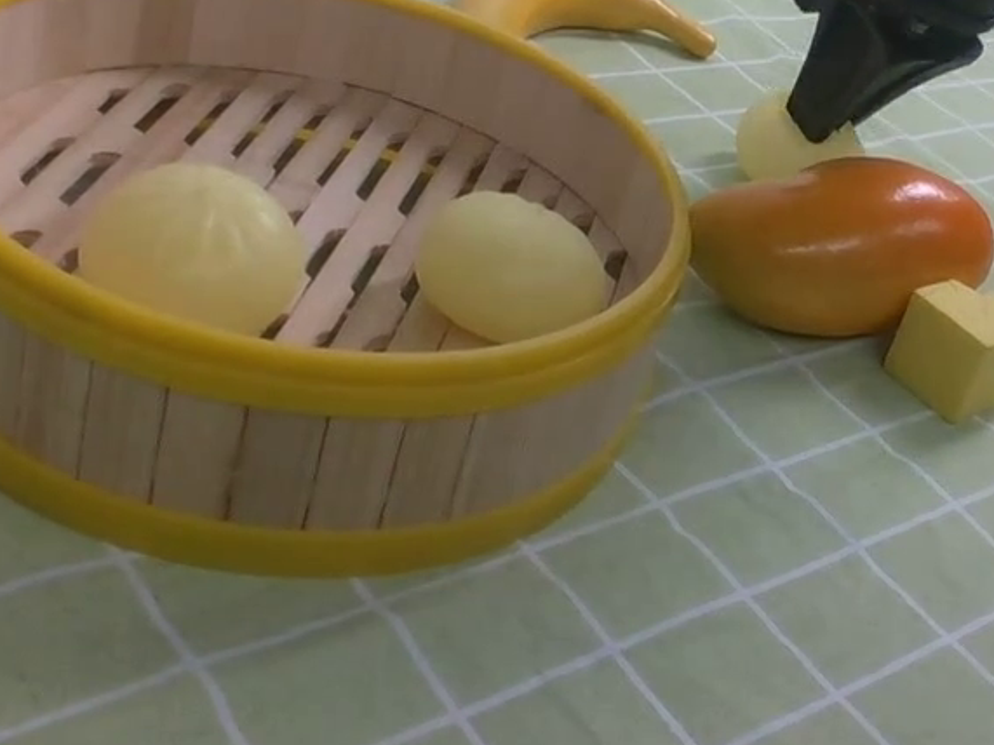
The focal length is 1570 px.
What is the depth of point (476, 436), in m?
0.394
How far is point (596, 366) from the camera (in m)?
0.415
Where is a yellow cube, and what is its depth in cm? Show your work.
Position in the image: (958, 352)
Edge pixels: (934, 409), (986, 293)
Size in pixels = √((986 - 934)² + (409 - 293)²) = 127 px
Physical size ≈ 4.4 cm
Distance from the camera = focal length × physical size / size in pixels = 1570 × 4.4 / 127 = 54.4 cm
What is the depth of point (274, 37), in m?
0.541
